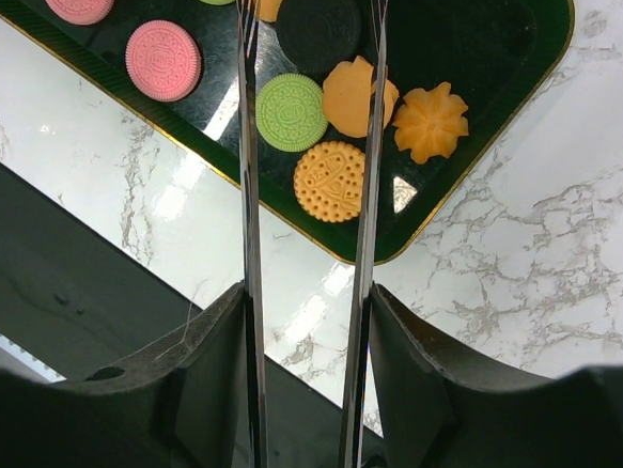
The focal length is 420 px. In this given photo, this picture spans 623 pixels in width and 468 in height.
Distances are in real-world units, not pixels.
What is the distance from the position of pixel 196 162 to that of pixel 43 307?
162 millimetres

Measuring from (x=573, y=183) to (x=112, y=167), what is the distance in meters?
0.289

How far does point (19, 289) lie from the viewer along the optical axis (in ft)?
0.994

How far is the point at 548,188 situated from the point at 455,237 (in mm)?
61

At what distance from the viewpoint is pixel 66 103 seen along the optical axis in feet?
0.884

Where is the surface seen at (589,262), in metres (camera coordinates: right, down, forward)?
(0.171, 0.017, 0.255)

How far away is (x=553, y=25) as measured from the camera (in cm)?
21.2

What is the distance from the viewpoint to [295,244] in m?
0.275

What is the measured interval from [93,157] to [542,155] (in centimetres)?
28.2

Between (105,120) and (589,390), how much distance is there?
11.63 inches

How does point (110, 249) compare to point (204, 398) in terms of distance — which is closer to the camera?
point (204, 398)

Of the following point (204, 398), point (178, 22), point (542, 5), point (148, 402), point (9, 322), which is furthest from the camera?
point (9, 322)

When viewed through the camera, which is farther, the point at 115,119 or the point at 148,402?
the point at 115,119

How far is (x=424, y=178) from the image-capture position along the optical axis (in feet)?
0.822

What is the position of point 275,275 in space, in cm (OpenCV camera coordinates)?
(-2.4, 2.8, 28.2)

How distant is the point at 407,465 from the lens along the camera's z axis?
8.6 cm

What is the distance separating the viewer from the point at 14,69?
268 mm

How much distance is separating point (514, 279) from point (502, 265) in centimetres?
1.2

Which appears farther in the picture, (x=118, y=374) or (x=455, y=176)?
(x=455, y=176)

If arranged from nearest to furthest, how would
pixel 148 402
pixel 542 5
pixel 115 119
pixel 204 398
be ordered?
1. pixel 148 402
2. pixel 204 398
3. pixel 542 5
4. pixel 115 119

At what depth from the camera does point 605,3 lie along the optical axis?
0.724ft

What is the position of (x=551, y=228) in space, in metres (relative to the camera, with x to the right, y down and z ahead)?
(0.146, -0.004, 0.252)

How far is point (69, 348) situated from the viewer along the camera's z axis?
31.0 cm
